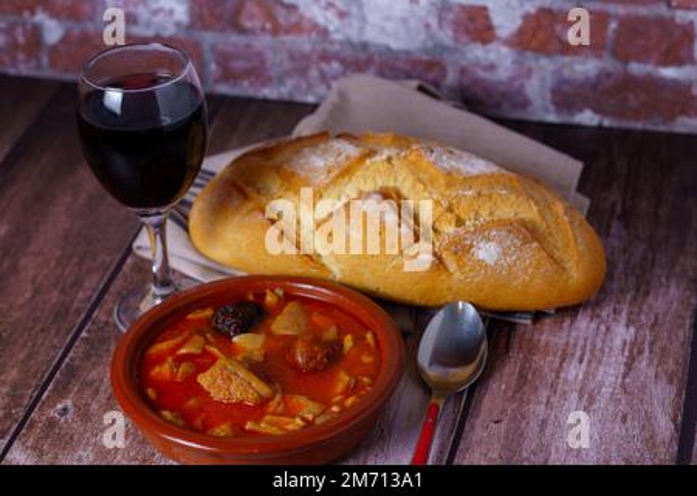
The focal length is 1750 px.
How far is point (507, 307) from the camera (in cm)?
112.1
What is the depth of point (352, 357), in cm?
105.2
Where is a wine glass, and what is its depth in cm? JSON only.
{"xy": [143, 146], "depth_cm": 106.2}
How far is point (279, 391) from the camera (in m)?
1.024
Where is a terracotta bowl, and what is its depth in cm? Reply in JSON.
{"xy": [257, 447], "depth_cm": 97.6}
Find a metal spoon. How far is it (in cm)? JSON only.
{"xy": [448, 363], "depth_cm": 107.9}
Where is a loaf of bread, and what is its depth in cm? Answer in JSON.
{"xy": [465, 223], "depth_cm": 112.2}
